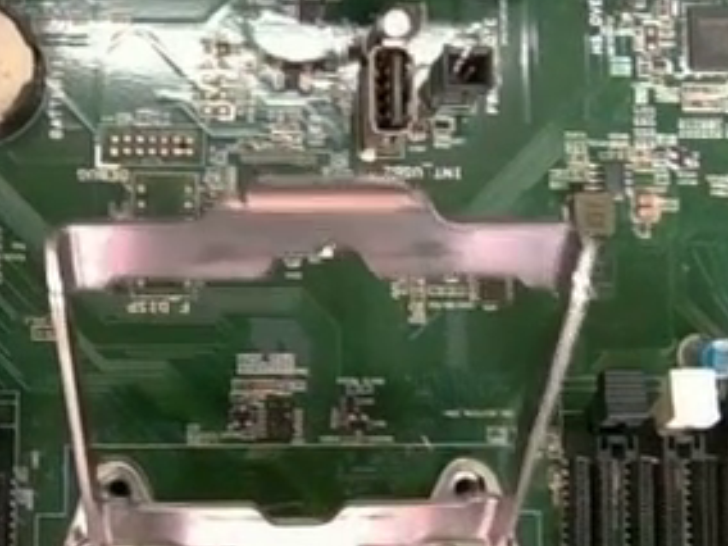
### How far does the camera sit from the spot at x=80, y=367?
about 157 millimeters

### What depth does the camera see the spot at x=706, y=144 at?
about 175 millimeters

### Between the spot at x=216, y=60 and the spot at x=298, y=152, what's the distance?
about 20 millimeters

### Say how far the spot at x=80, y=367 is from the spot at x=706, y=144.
about 109 millimeters

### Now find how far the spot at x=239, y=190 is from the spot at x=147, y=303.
about 23 millimeters

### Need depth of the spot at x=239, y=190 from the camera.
about 163 millimeters

